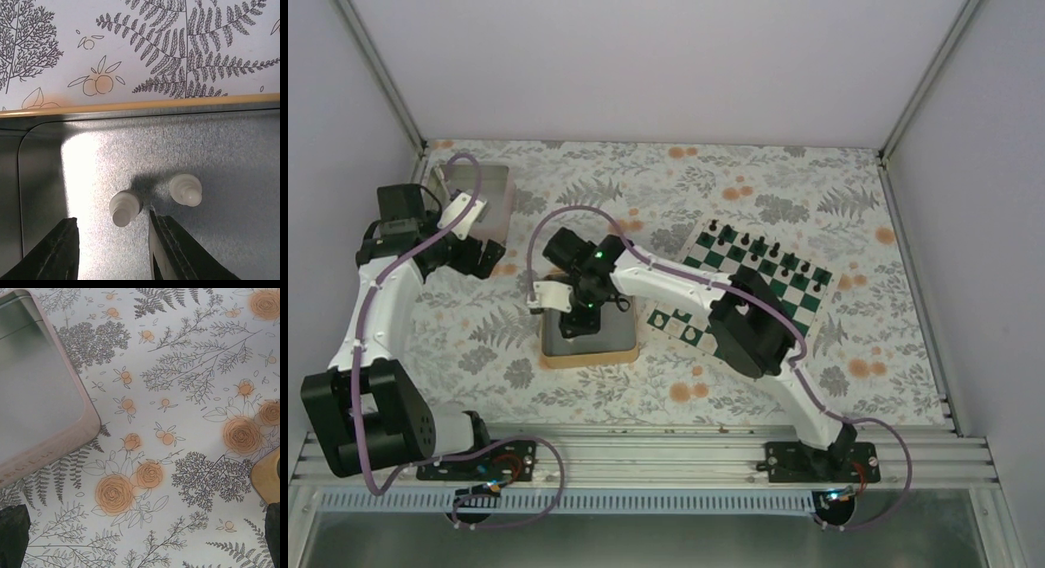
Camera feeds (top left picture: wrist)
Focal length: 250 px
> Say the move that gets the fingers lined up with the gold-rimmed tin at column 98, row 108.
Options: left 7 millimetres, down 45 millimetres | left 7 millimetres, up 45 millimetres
left 7 millimetres, up 45 millimetres
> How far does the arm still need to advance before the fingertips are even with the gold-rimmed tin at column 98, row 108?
12 millimetres
